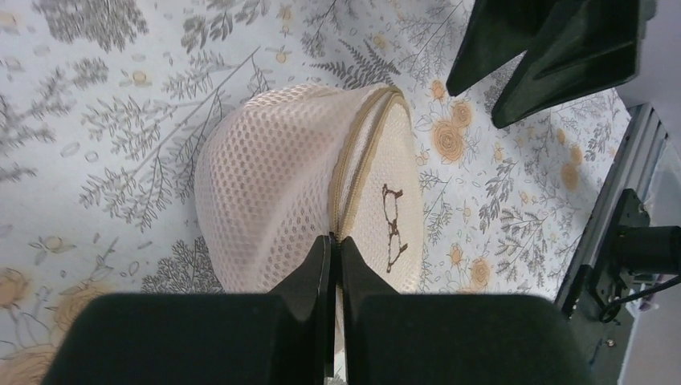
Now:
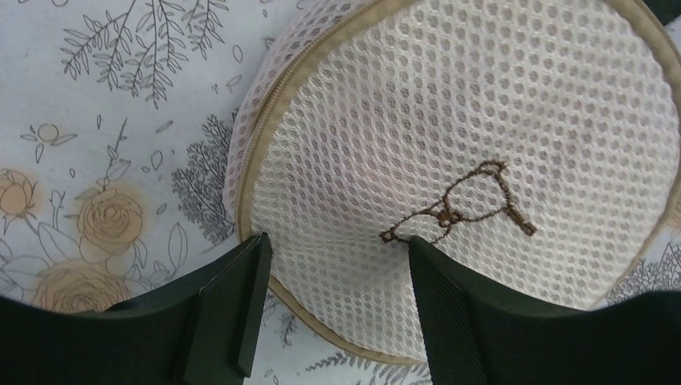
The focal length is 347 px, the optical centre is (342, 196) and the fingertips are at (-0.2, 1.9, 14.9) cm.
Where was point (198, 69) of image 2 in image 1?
[177, 209]
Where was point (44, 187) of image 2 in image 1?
[35, 283]
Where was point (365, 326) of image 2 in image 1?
out of view
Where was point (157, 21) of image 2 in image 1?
[156, 177]
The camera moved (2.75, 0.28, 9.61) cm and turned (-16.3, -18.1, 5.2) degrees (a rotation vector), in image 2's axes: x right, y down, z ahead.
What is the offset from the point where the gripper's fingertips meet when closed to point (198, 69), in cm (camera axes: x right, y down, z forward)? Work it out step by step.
Same point in image 1: (177, 209)
Lens distortion: small
Corrected for the turn = (177, 209) rotated by (16.3, 18.1, -5.2) degrees = (293, 121)
Shift in x = 293 - 198 = 95 px
Pixels from centre = 293 - 342 = -49 px
Depth = (focal length * move right - pixels from centre * move ahead) / shift = (347 * 2.75 - (-49) * 9.61) / 95 = (954.25 - (-470.89)) / 95 = 1425.14 / 95 = 15.0 cm
Right of the camera = (x - centre x) * depth / focal length = (198 - 342) * 15.0 / 347 = -6.2 cm
Down from the camera = (y - centre y) * depth / focal length = (69 - 196) * 15.0 / 347 = -5.5 cm
Offset = (right, down, depth) - fingertips = (-6.2, -5.5, 15.0) - (-0.2, 1.9, 14.9) = (-6.0, -7.4, 0.1) cm
If I closed now, would that point be between the fingertips? no
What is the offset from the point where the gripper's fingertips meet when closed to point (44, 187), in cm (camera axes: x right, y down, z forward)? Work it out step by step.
Same point in image 1: (35, 283)
Lens distortion: small
Corrected for the turn = (35, 283) rotated by (16.3, 18.1, -5.2) degrees = (201, 193)
Shift in x = 201 - 44 = 157 px
Pixels from centre = 201 - 342 = -141 px
Depth = (focal length * move right - pixels from centre * move ahead) / shift = (347 * 2.75 - (-141) * 9.61) / 157 = (954.25 - (-1355.01)) / 157 = 2309.26 / 157 = 14.7 cm
Right of the camera ~ -12.8 cm
Down from the camera ~ -0.4 cm
Offset = (right, down, depth) - fingertips = (-12.8, -0.4, 14.7) - (-0.2, 1.9, 14.9) = (-12.6, -2.3, -0.2) cm
If I closed now, would that point be between the fingertips? no
